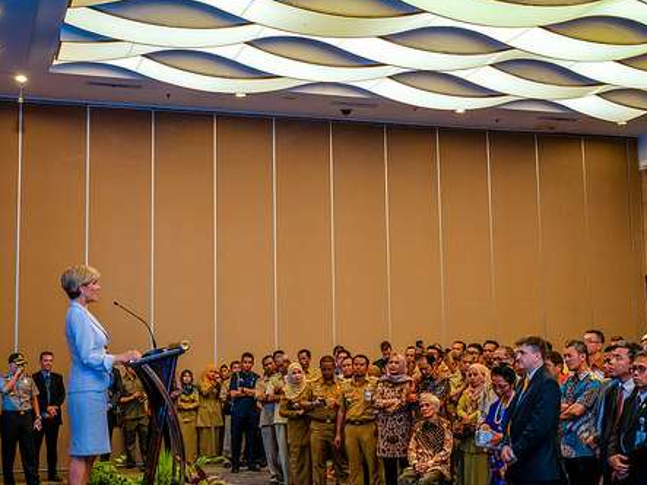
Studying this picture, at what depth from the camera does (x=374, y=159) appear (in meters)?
14.5

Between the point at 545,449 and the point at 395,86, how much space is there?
745 centimetres

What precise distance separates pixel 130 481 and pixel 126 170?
759cm

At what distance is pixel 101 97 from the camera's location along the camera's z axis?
12.9 metres

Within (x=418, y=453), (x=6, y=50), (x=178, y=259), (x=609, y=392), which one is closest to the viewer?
(x=609, y=392)

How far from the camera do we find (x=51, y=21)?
9.82m

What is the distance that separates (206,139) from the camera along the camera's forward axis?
13742mm

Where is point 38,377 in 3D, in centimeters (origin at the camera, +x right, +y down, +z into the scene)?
(-341, 162, 1064)

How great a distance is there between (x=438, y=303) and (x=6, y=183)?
693 centimetres

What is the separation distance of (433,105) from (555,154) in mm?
3781

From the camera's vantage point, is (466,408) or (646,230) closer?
(466,408)

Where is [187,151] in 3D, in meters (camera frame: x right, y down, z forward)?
(-2.10, -1.41, 13.65)

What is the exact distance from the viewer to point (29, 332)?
12560 mm

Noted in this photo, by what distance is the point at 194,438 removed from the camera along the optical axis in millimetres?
12457

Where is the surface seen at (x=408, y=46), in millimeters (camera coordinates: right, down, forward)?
(1000, -2318, 10341)

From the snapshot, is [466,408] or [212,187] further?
[212,187]

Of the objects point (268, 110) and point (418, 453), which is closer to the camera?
point (418, 453)

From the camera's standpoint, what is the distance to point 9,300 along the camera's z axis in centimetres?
1252

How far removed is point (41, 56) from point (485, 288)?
7916 mm

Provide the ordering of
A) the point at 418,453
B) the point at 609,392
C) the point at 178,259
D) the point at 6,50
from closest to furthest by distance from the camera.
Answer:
the point at 609,392 < the point at 418,453 < the point at 6,50 < the point at 178,259

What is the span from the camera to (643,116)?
45.7 ft

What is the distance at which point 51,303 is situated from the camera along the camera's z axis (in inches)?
501

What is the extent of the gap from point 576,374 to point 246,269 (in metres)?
7.60
